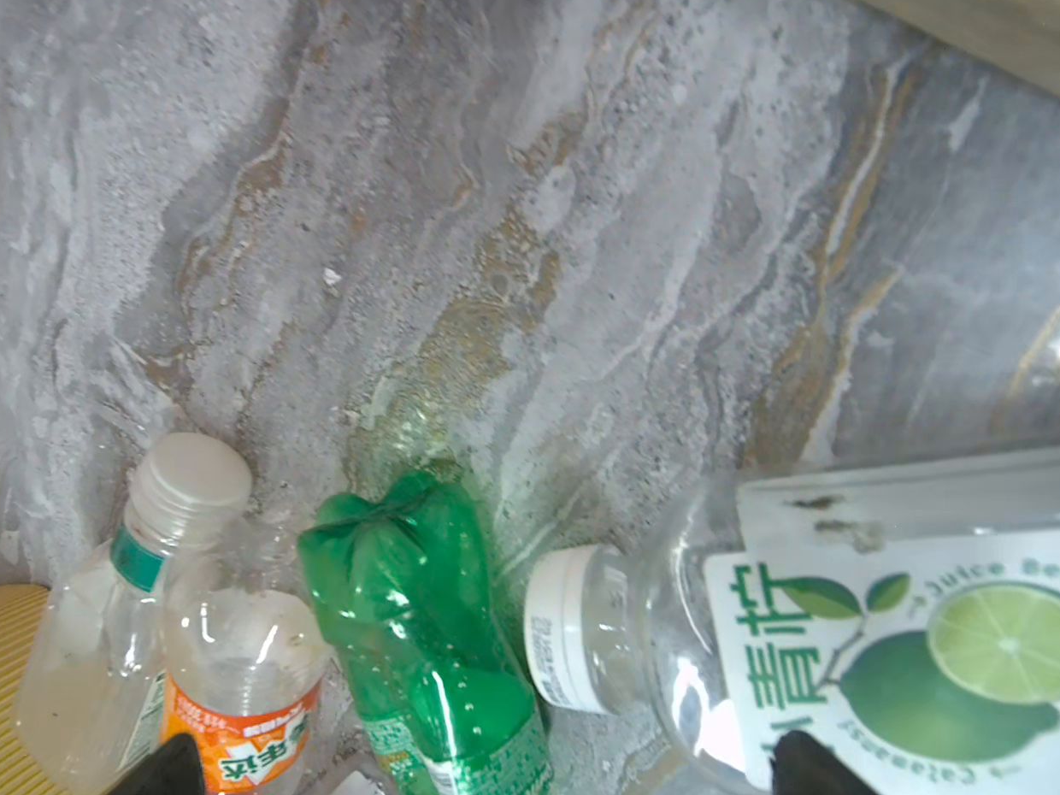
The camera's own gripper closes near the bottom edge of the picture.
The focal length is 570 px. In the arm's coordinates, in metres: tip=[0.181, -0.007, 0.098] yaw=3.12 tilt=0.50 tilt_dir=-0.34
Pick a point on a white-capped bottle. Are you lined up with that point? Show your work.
White-capped bottle: at (90, 697)
Going straight down, the gripper lands at: (602, 593)
Gap right in the image ≈ -0.204 m
Gap up in the image ≈ -0.091 m
Image right, in the arm's axes = (cos(yaw), sin(yaw)) = (cos(3.12), sin(3.12)) = (-1.000, 0.022)
Image up, in the arm's axes = (-sin(yaw), cos(yaw)) = (-0.022, -1.000)
Move = gap right × image right + gap up × image up = -0.204 × (-1.000, 0.022) + (-0.091) × (-0.022, -1.000) = (0.206, 0.087) m
Goal = tip + move = (0.181, -0.007) + (0.206, 0.087) = (0.387, 0.080) m
Distance to move = √(0.206² + 0.087²) = 0.224 m
Lined up (within 0.02 m)? 0.224 ≥ 0.02, so no
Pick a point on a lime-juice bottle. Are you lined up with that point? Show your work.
Lime-juice bottle: at (397, 577)
Going straight down, the gripper lands at: (602, 593)
Gap right in the image ≈ -0.056 m
Gap up in the image ≈ -0.006 m (as if seen from straight overhead; perspective puts the point's pixel above the landing spot)
Image right, in the arm's axes = (cos(yaw), sin(yaw)) = (cos(3.12), sin(3.12)) = (-1.000, 0.022)
Image up, in the arm's axes = (-sin(yaw), cos(yaw)) = (-0.022, -1.000)
Move = gap right × image right + gap up × image up = -0.056 × (-1.000, 0.022) + (-0.006) × (-0.022, -1.000) = (0.056, 0.005) m
Goal = tip + move = (0.181, -0.007) + (0.056, 0.005) = (0.237, -0.002) m
Distance to move = √(0.056² + 0.005²) = 0.056 m
Lined up (within 0.02 m)? 0.056 ≥ 0.02, so no
